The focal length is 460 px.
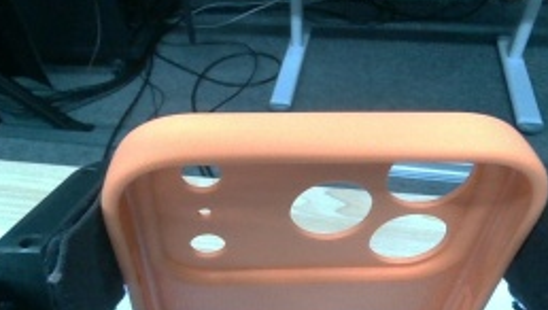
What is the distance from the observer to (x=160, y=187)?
0.08m

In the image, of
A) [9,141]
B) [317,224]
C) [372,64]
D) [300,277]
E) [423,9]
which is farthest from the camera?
[423,9]

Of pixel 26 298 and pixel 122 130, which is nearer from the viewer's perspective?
pixel 26 298

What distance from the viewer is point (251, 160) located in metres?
0.07

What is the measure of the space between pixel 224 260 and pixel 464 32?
1.90 meters

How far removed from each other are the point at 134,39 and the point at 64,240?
171.6 centimetres

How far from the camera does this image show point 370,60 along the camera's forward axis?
1.68 meters

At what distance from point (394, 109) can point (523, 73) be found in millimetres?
443

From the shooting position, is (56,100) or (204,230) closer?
(204,230)

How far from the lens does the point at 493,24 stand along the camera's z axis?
1.81m

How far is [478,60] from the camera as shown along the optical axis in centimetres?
164.3

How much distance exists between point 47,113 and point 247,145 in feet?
5.05

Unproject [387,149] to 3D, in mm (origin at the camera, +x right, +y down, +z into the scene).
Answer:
(17, -1, 68)

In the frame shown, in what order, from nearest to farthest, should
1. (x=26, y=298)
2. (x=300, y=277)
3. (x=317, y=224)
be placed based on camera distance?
(x=26, y=298) < (x=300, y=277) < (x=317, y=224)

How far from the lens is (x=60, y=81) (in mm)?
1631

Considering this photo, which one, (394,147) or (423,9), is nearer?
(394,147)

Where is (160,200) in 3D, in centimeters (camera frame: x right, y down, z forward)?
(-2.0, 0.8, 8.0)

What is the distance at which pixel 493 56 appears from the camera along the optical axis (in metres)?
1.66

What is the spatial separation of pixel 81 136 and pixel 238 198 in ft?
4.90

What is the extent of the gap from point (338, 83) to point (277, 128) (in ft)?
5.09

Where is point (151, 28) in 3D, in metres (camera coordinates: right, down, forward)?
(-0.470, -0.486, 1.767)

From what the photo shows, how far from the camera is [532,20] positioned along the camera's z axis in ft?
4.85

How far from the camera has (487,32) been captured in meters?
1.76
